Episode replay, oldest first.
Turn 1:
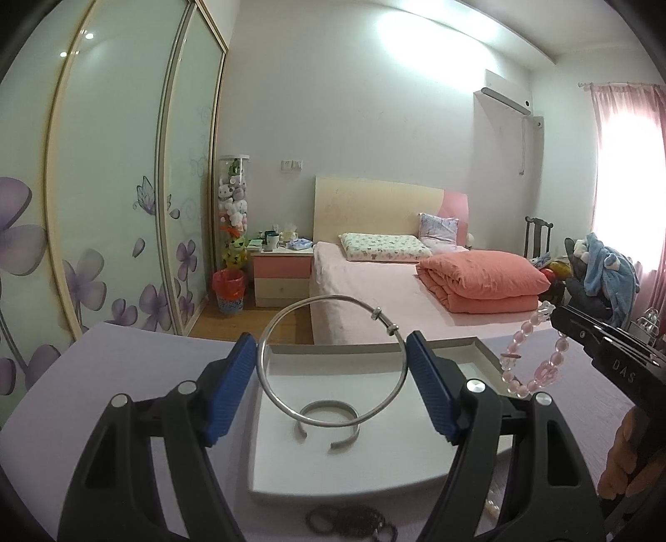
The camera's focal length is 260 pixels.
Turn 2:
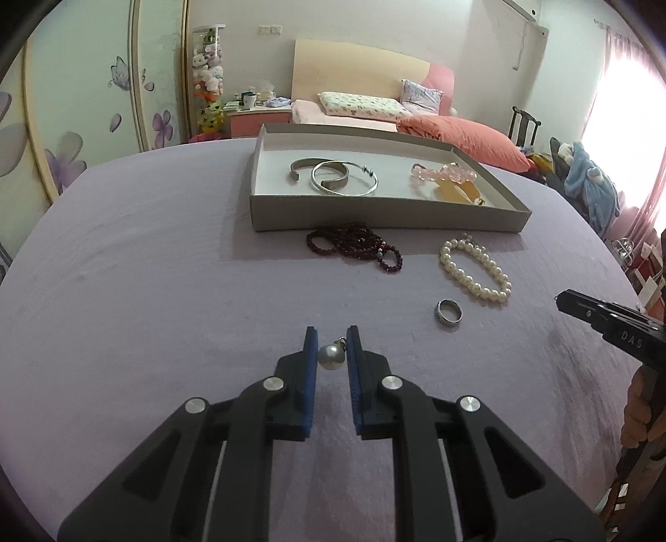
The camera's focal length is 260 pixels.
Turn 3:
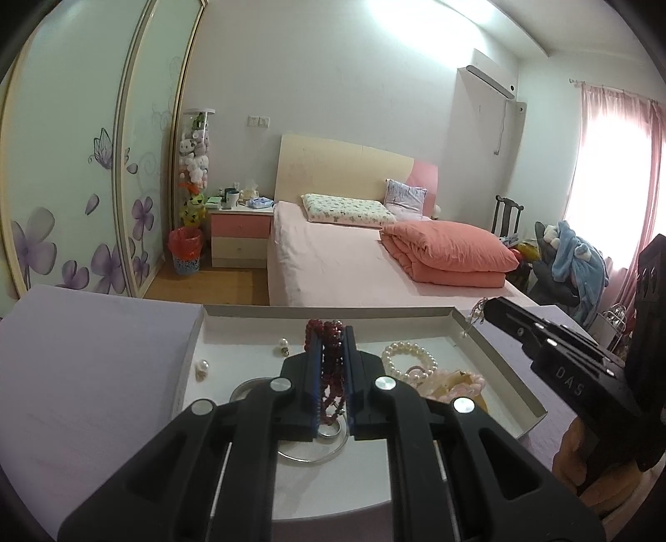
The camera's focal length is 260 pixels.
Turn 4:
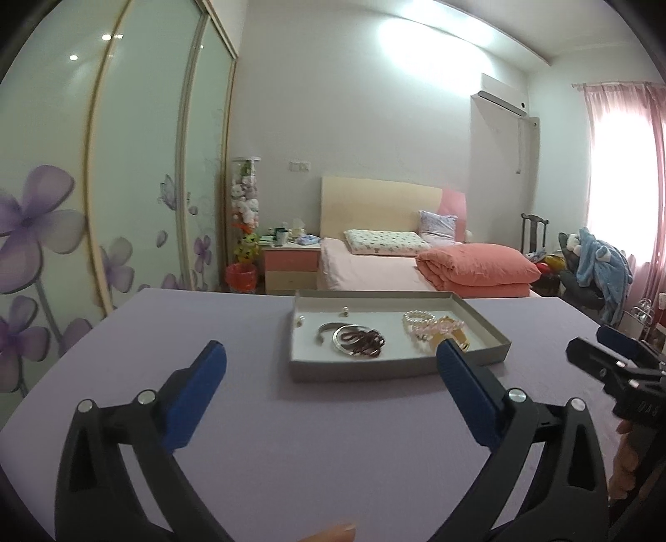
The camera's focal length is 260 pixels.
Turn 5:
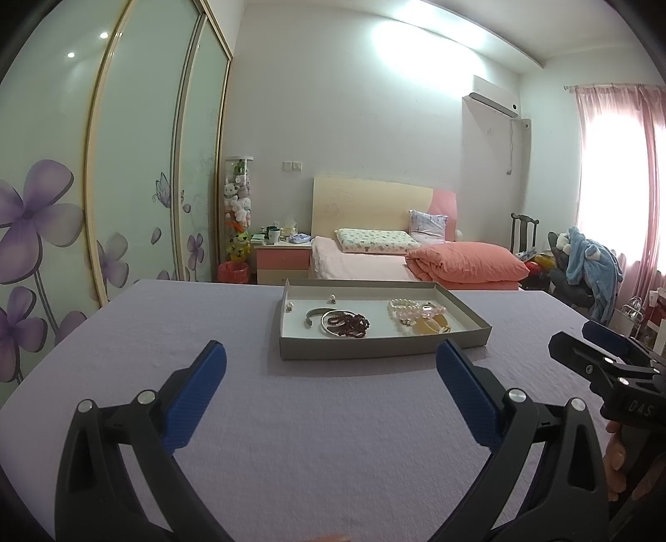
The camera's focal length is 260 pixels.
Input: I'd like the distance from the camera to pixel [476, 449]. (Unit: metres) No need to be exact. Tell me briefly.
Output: Pixel [476, 449] is at a depth of 0.2 m.
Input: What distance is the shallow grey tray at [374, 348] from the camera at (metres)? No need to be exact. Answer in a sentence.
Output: The distance from the camera to the shallow grey tray at [374, 348] is 0.3 m.
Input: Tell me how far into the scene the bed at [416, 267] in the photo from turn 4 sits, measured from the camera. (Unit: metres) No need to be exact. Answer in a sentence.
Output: The distance between the lens and the bed at [416, 267] in the photo from turn 4 is 1.7 m.
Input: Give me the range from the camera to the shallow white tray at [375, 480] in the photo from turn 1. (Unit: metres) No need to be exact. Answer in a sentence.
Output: From the look of it, the shallow white tray at [375, 480] in the photo from turn 1 is 0.2 m from the camera.
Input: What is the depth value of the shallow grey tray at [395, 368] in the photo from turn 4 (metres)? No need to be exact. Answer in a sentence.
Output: The distance from the camera to the shallow grey tray at [395, 368] in the photo from turn 4 comes out to 0.3 m.
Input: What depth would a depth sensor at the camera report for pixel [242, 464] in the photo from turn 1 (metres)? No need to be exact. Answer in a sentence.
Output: Along the camera's viewing axis, pixel [242, 464] in the photo from turn 1 is 0.2 m out.
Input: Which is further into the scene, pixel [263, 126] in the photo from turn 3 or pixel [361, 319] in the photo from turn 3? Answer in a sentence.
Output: Of pixel [263, 126] in the photo from turn 3 and pixel [361, 319] in the photo from turn 3, the more distant from the viewpoint is pixel [263, 126] in the photo from turn 3.
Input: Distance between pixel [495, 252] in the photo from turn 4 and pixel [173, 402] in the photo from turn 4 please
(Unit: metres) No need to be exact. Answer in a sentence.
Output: In the real scene, pixel [495, 252] in the photo from turn 4 and pixel [173, 402] in the photo from turn 4 are separated by 1.7 m, point to point.
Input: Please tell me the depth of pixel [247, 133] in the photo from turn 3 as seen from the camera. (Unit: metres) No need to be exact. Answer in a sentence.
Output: Pixel [247, 133] in the photo from turn 3 lies at roughly 1.7 m from the camera.
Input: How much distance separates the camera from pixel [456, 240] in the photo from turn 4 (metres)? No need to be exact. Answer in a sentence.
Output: The distance from the camera to pixel [456, 240] in the photo from turn 4 is 2.4 m.
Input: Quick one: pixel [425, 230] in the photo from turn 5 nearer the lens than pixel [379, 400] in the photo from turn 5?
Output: no
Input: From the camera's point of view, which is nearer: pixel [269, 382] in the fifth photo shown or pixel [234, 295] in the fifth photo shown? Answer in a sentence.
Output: Of pixel [269, 382] in the fifth photo shown and pixel [234, 295] in the fifth photo shown, the one in front from the camera's view is pixel [269, 382] in the fifth photo shown.
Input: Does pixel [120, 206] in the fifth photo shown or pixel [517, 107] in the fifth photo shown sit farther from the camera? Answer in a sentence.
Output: Comparing pixel [517, 107] in the fifth photo shown and pixel [120, 206] in the fifth photo shown, the more distant object is pixel [517, 107] in the fifth photo shown.
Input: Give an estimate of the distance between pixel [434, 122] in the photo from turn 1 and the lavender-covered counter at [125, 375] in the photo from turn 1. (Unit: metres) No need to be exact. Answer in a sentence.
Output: From pixel [434, 122] in the photo from turn 1 to the lavender-covered counter at [125, 375] in the photo from turn 1 it is 2.7 m.
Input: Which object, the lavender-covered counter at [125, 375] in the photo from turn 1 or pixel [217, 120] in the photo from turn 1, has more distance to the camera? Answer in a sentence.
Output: Of the lavender-covered counter at [125, 375] in the photo from turn 1 and pixel [217, 120] in the photo from turn 1, the one farther from the camera is pixel [217, 120] in the photo from turn 1.
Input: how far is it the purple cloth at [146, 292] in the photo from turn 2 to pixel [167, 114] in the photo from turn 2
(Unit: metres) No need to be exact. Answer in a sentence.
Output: The straight-line distance between the purple cloth at [146, 292] in the photo from turn 2 and pixel [167, 114] in the photo from turn 2 is 1.8 m.
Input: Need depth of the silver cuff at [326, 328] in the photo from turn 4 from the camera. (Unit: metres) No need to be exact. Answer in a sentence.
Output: The camera depth at the silver cuff at [326, 328] in the photo from turn 4 is 0.4 m.
